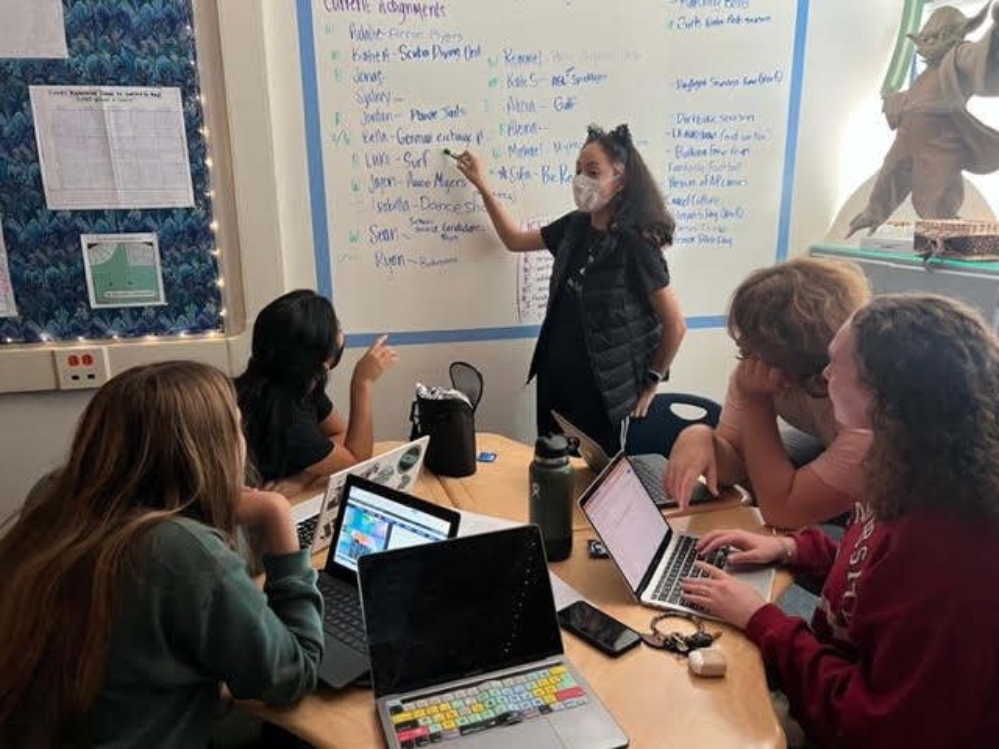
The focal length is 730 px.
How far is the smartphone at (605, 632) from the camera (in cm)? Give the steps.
Edge pixels: (562, 608), (632, 649)
Actual size parallel to the image plane ≈ 12.5 cm
Apparent size = sqrt((632 - 562)^2 + (649 - 608)^2) = 81 px
Depth = focal length * actual size / apparent size = 730 * 12.5 / 81 = 112.7 cm
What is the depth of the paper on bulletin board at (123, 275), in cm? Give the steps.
Edge pixels: (84, 270), (162, 270)
Actual size parallel to the image plane ≈ 24.0 cm
Apparent size = 162 - 84 = 78 px
Depth = focal length * actual size / apparent size = 730 * 24.0 / 78 = 224.6 cm
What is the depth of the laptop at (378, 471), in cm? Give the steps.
Edge pixels: (297, 531), (428, 444)
Actual size parallel to the image plane ≈ 30.4 cm
Apparent size = sqrt((428 - 297)^2 + (531 - 444)^2) = 157 px
Depth = focal length * actual size / apparent size = 730 * 30.4 / 157 = 141.4 cm
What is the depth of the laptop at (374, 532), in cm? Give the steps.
Edge pixels: (407, 492), (335, 690)
Actual size parallel to the image plane ≈ 35.1 cm
Apparent size = sqrt((407 - 335)^2 + (690 - 492)^2) = 211 px
Depth = focal length * actual size / apparent size = 730 * 35.1 / 211 = 121.4 cm
